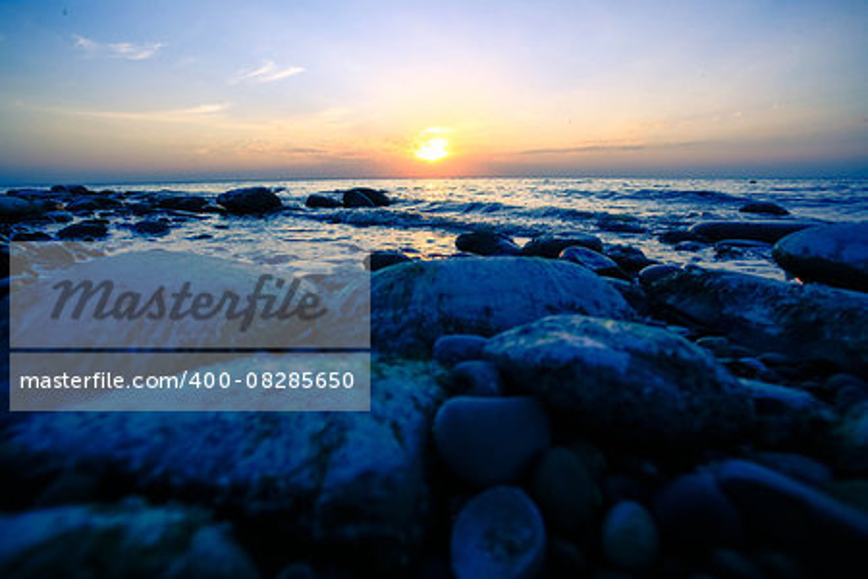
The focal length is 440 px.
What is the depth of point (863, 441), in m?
0.53
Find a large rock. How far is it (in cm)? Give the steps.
Pixel: (265, 462)
Edge pixels: (10, 442), (419, 469)
Span in the image = √((419 − 10)² + (469 − 442)²) = 410 px
Physical span ≈ 47.8 cm
Distance from the camera = focal length × physical span / span in the image = 440 × 47.8 / 410 = 51.3 cm
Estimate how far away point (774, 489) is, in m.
0.44
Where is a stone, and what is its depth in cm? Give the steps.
Pixel: (623, 381)
Edge pixels: (488, 342), (751, 417)
Span in the image = √((751 − 488)² + (417 − 342)²) = 273 px
Physical span ≈ 34.8 cm
Distance from the camera = focal length × physical span / span in the image = 440 × 34.8 / 273 = 56.1 cm
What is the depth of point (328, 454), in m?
0.52
